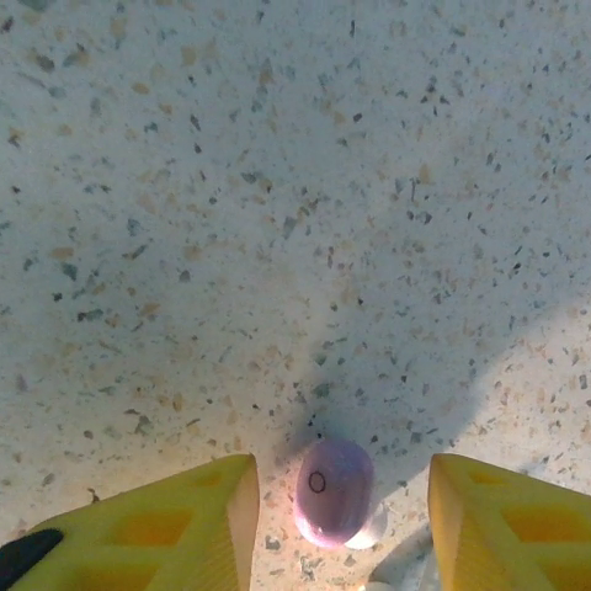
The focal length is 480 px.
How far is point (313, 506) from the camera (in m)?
0.096
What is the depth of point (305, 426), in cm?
10.4
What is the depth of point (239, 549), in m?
0.079
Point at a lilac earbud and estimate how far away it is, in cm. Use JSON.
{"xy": [334, 495], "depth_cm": 9.5}
